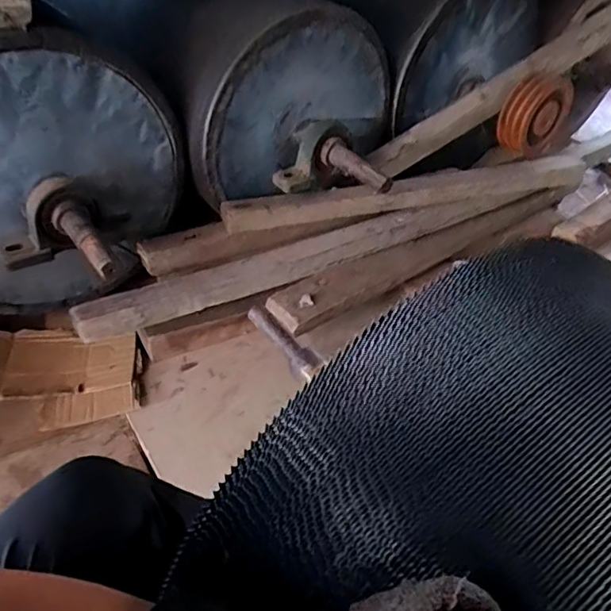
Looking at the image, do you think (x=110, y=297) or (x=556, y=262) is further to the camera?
(x=110, y=297)

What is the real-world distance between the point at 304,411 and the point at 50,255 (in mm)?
816

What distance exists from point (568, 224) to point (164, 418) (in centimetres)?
132.8

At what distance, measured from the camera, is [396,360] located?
0.362 metres

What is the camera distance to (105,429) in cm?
108.4

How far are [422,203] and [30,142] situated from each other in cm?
91.0

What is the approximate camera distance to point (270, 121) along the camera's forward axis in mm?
1263

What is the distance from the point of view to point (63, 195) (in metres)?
1.014

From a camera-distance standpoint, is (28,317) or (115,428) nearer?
(115,428)

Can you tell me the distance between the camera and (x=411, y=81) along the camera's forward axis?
148.7 centimetres

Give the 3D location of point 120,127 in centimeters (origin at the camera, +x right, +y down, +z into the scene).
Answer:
(-38.5, -37.0, 112.3)

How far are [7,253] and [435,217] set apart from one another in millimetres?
994

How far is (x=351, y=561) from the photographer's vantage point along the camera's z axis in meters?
0.321

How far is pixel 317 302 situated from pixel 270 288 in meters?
0.111

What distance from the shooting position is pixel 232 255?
1.323 meters

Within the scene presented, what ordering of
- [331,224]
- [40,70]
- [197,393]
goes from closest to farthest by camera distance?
1. [40,70]
2. [197,393]
3. [331,224]

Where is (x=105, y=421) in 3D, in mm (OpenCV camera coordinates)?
(-405, 235, 1093)

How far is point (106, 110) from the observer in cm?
108.4

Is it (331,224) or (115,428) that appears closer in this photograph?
(115,428)

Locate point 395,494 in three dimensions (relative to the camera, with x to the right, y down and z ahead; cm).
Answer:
(5.5, 11.5, 32.9)

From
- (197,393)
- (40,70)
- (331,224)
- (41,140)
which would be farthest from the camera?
(331,224)

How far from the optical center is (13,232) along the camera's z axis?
104.9cm

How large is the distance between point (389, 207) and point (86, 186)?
0.725 m
